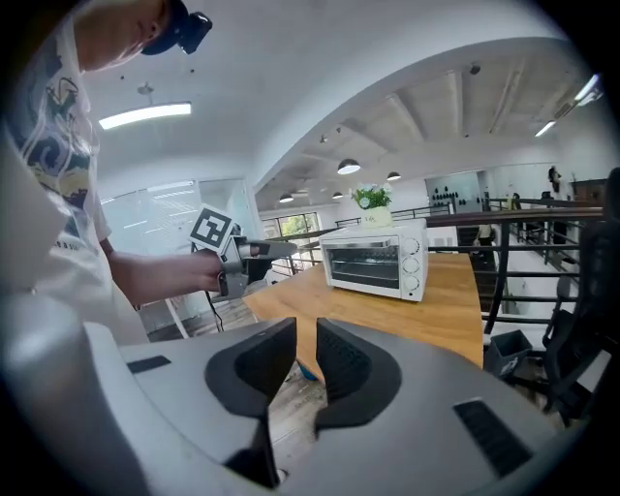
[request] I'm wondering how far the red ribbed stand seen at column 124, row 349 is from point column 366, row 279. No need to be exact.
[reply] I don't see the red ribbed stand anywhere in the frame.
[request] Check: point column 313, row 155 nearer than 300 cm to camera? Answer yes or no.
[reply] No.
